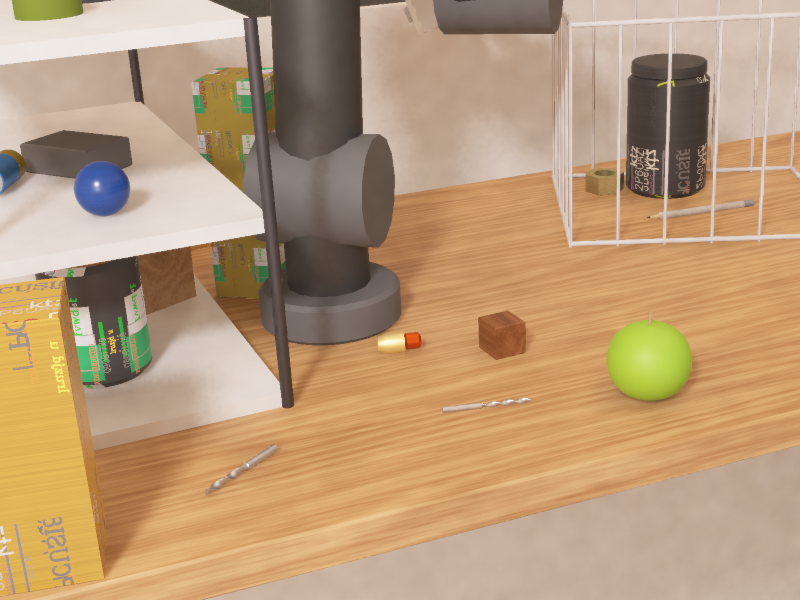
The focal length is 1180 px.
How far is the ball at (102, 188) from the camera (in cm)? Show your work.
Actual size ≈ 3.9 cm
Edge pixels: (74, 188), (130, 188)
Apparent size = 130 - 74 = 56 px
Distance from the camera = focal length × actual size / apparent size = 1180 × 3.9 / 56 = 82.2 cm
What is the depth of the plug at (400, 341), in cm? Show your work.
Actual size ≈ 3.5 cm
Edge pixels: (377, 344), (420, 340)
Apparent size = √((420 - 377)² + (344 - 340)²) = 43 px
Distance from the camera = focal length × actual size / apparent size = 1180 × 3.5 / 43 = 96.0 cm
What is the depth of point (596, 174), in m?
1.367
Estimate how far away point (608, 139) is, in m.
1.589
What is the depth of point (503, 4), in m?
1.031
